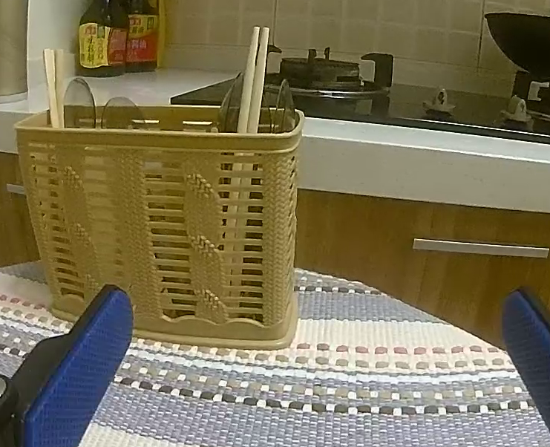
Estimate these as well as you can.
Tell me if pixel (274, 175) is farther away than the gas stove @ (338, 73).

nope

Estimate the camera's range to pixel (515, 3). Use centimeters.

78.9 centimetres from the camera.

Measure the gas stove @ (338, 73) to pixel (274, 175), straight line. Use centimeters.

That's roughly 44.4 centimetres.

whether pixel (305, 157) is farther from the viewer than pixel (20, 319)

yep

How far is pixel (119, 333) from where the picture was taken, in centimeters?

Depth: 10.1 centimetres.

When you look at this picture and think about how far things are from the camera, which would you say is nearer, pixel (519, 229) or pixel (105, 407)?

Should be pixel (105, 407).

If you measured straight from pixel (20, 319) to pixel (519, 229) with a ruler, what would you get, in centimeters?

Close to 44.6 centimetres.

